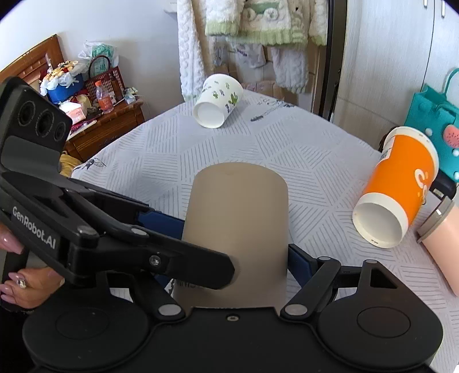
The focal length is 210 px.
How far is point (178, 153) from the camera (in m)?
0.293
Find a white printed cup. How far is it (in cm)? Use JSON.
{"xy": [220, 95], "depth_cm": 29.6}
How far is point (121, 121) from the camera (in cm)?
89.6
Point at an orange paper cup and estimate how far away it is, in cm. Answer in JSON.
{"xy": [389, 203], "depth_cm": 14.7}
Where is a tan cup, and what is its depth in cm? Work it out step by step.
Location: (238, 207)
Edges: (182, 236), (287, 240)
Span in the image = sqrt((287 - 182)^2 + (240 - 236)^2) = 105 px
Actual span ≈ 6.1 cm
Depth = focal length * actual span / span in the image = 210 * 6.1 / 105 = 12.2 cm
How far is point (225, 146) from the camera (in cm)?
29.2
